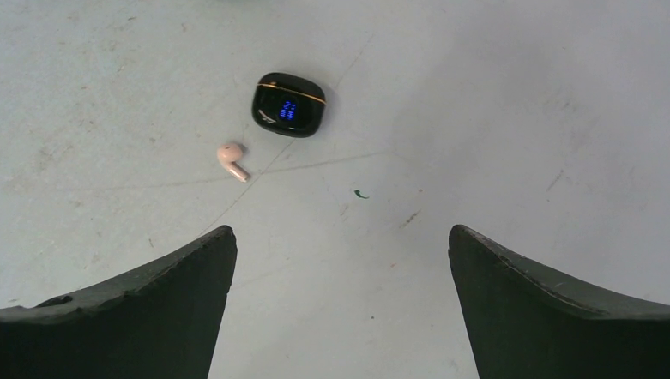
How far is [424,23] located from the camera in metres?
0.32

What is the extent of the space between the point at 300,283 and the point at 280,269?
1.9 centimetres

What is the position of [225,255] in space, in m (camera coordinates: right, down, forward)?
(-0.041, 0.025, 0.137)

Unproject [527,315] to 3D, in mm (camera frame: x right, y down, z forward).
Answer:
(45, 29, 84)

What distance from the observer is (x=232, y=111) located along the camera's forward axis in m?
0.29

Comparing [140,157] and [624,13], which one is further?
[624,13]

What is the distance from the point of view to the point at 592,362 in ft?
0.20

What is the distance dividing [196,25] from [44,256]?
0.20 meters

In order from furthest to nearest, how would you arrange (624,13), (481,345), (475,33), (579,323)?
(624,13) → (475,33) → (481,345) → (579,323)

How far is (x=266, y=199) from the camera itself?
11.24 inches

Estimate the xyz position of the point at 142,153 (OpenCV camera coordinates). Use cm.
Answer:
(-14.1, -2.6, 27.3)

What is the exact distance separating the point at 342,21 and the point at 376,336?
10.16 inches

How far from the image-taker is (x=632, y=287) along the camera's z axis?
332mm

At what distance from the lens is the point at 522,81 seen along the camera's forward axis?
327mm

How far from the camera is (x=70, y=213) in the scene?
0.26 m

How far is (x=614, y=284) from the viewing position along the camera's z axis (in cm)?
32.9

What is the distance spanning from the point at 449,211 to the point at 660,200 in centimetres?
21.8

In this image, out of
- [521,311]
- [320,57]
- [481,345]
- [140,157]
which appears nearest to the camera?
[521,311]

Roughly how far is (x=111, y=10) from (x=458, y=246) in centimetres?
29.8

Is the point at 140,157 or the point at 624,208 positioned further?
the point at 624,208

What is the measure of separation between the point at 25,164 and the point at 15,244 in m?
0.06

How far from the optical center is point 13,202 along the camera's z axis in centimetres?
25.8
